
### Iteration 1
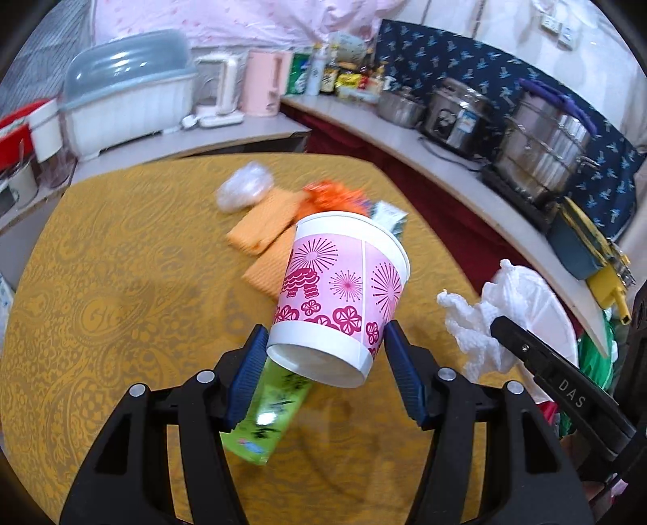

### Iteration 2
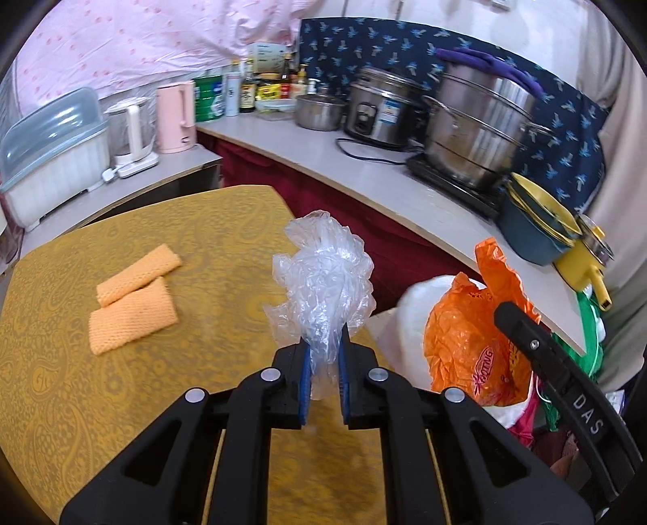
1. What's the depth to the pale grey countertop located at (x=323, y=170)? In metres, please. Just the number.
0.537
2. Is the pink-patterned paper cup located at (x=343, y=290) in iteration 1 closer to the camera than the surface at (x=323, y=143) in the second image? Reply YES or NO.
YES
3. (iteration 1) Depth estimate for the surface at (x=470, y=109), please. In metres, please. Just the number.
0.607
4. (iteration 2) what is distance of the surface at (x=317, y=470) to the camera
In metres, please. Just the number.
0.173
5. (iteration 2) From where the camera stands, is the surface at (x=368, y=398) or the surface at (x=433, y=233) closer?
surface at (x=368, y=398)
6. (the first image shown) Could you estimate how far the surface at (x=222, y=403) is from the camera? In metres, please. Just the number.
0.065
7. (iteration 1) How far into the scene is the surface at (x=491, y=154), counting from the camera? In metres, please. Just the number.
0.824
